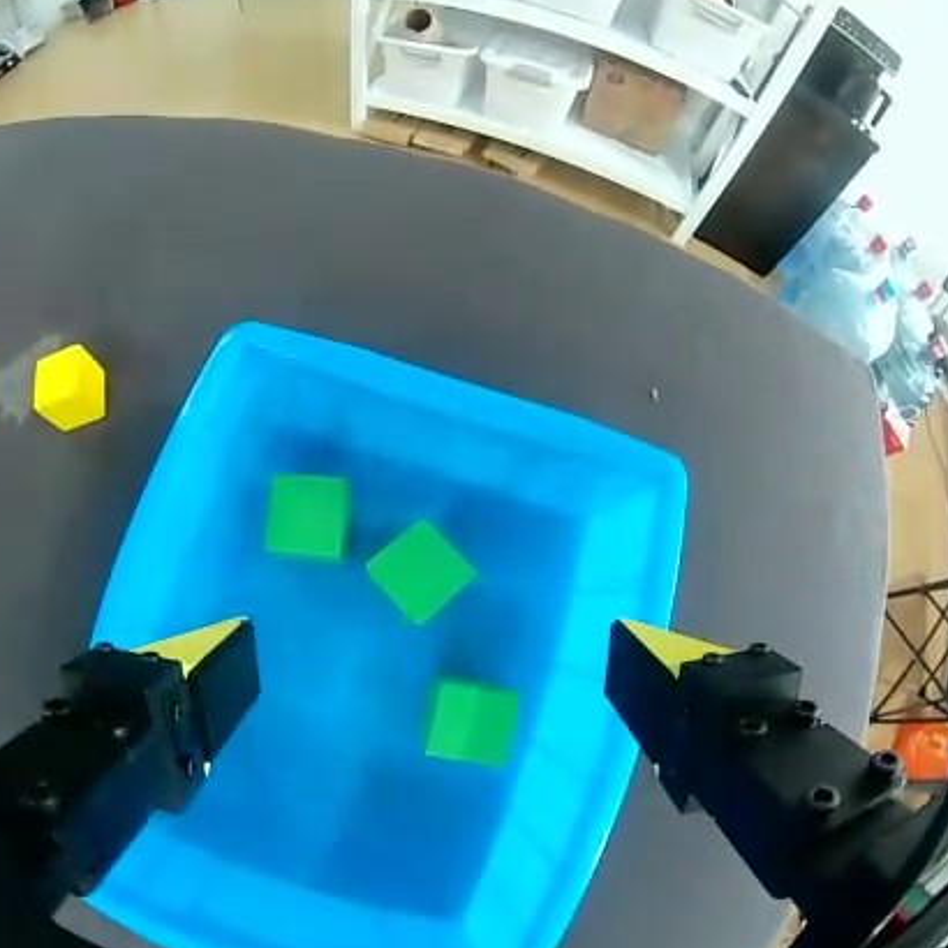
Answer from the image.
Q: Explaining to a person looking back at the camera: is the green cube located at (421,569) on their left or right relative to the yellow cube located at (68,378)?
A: left
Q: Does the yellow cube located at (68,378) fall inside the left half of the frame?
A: yes
